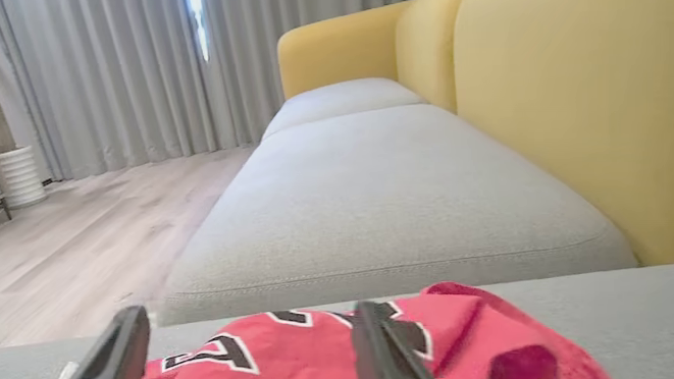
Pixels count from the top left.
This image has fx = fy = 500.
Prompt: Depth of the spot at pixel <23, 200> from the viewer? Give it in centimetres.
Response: 295.0 centimetres

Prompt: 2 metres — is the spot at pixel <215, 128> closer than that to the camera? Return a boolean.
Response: False

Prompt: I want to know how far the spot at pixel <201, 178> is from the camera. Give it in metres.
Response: 2.835 metres

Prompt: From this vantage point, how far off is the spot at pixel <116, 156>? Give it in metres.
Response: 3.699 metres

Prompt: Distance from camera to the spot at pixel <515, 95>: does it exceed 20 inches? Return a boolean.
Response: True

